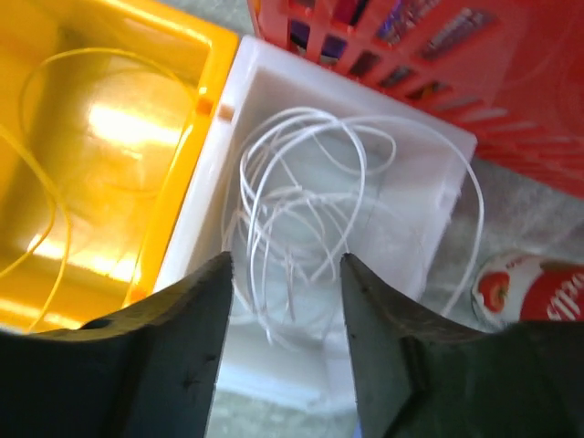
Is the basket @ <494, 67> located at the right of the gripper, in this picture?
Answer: Yes.
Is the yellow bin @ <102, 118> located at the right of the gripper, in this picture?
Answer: No.
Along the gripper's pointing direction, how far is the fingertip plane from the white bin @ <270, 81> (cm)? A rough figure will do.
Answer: Roughly 7 cm.
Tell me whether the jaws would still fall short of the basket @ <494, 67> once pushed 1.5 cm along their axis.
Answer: Yes.
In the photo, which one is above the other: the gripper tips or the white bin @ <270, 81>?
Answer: The white bin @ <270, 81> appears above the gripper tips in the photo.
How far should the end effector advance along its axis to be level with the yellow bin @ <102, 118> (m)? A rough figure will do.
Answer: That'd be 0.11 m.
